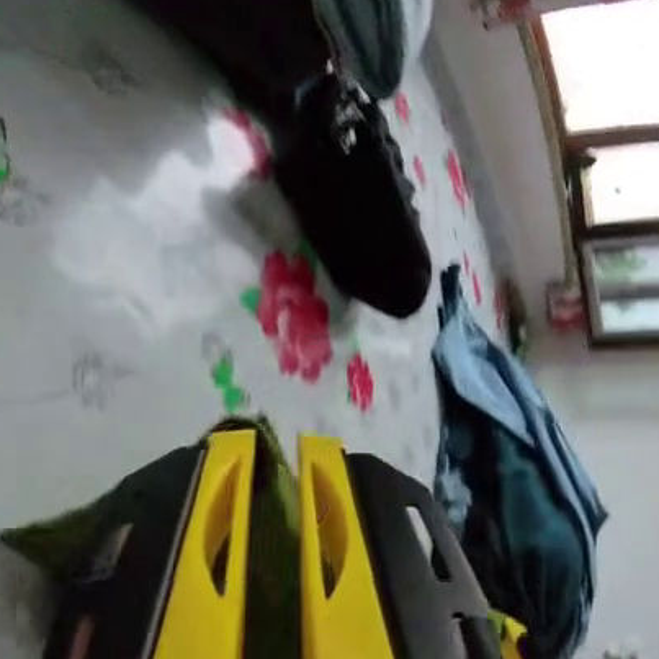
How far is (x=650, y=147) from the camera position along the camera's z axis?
5.654ft

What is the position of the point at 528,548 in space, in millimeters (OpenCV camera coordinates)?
(377, 379, 738)

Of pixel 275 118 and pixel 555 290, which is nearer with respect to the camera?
pixel 275 118

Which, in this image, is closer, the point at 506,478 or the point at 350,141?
the point at 350,141

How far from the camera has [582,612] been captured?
0.709 metres

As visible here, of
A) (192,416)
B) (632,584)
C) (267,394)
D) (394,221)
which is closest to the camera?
(192,416)

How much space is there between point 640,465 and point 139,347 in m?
2.266

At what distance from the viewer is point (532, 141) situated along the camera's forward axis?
5.349 feet

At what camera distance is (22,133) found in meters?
0.232

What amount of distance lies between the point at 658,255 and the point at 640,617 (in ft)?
5.641

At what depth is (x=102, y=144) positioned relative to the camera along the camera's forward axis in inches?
11.37

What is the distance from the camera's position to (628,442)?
1.896 m

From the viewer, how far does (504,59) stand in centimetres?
141.0

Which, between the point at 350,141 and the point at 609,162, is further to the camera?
the point at 609,162

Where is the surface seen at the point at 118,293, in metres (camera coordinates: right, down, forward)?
(-0.136, -0.028, 0.284)

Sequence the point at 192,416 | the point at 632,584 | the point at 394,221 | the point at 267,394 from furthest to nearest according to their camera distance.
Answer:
the point at 632,584 → the point at 394,221 → the point at 267,394 → the point at 192,416

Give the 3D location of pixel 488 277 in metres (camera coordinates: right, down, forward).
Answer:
(0.624, -0.224, 1.796)

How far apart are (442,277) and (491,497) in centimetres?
50.4

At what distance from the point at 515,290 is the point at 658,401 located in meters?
0.890

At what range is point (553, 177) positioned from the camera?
173.1 cm

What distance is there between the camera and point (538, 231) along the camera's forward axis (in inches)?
77.29

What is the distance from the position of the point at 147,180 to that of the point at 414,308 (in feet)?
1.182

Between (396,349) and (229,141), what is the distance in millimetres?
420
